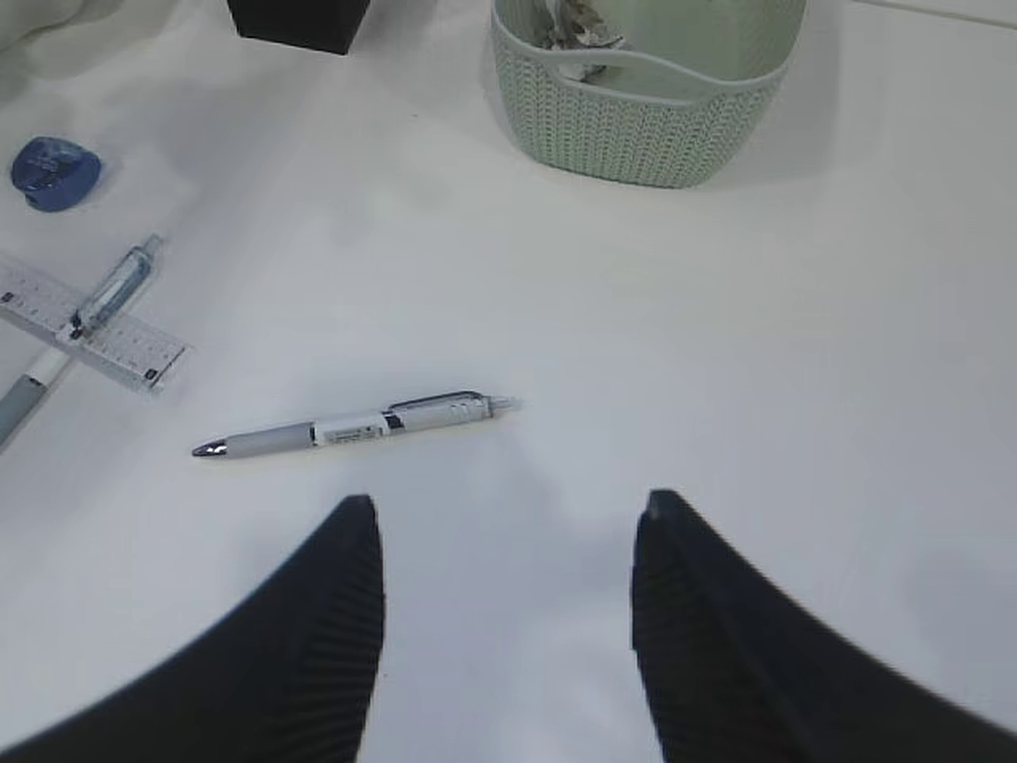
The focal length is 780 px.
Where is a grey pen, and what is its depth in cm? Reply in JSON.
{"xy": [421, 414], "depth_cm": 36.8}
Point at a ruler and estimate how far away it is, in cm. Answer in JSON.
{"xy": [124, 350], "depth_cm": 38.6}
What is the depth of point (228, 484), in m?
0.359
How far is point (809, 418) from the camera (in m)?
0.379
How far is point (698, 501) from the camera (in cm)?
35.9
